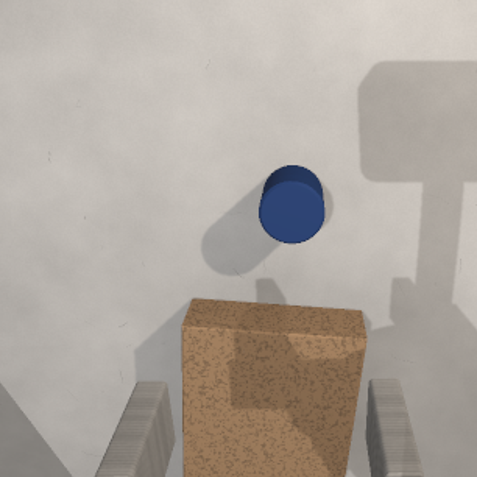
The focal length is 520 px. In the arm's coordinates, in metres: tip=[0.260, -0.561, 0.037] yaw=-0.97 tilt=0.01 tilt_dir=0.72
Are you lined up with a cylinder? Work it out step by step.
Cylinder: at (292, 204)
Spot straight below the gripper: (285, 233)
Gap right in the image ≈ 0.005 m
Gap up in the image ≈ 0.025 m
Image right, in the arm's axes = (cos(yaw), sin(yaw)) = (cos(-0.97), sin(-0.97)) = (0.565, -0.825)
Image up, in the arm's axes = (-sin(yaw), cos(yaw)) = (0.825, 0.565)
Move = gap right × image right + gap up × image up = 0.005 × (0.565, -0.825) + 0.025 × (0.825, 0.565) = (0.023, 0.010) m
Goal = tip + move = (0.260, -0.561) + (0.023, 0.010) = (0.283, -0.551) m
Distance to move = √(0.023² + 0.010²) = 0.025 m
Lined up (within 0.02 m)? 0.025 ≥ 0.02, so no
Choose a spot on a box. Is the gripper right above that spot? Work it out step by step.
Box: at (268, 398)
Spot straight below the gripper: (285, 233)
Gap right in the image ≈ -0.009 m
Gap up in the image ≈ -0.080 m
Image right, in the arm's axes = (cos(yaw), sin(yaw)) = (cos(-0.97), sin(-0.97)) = (0.565, -0.825)
Image up, in the arm's axes = (-sin(yaw), cos(yaw)) = (0.825, 0.565)
Move = gap right × image right + gap up × image up = -0.009 × (0.565, -0.825) + (-0.080) × (0.825, 0.565) = (-0.071, -0.038) m
Goal = tip + move = (0.260, -0.561) + (-0.071, -0.038) = (0.189, -0.599) m
Distance to move = √((-0.071)² + (-0.038)²) = 0.081 m
Lined up (within 0.02 m)? 0.081 ≥ 0.02, so no
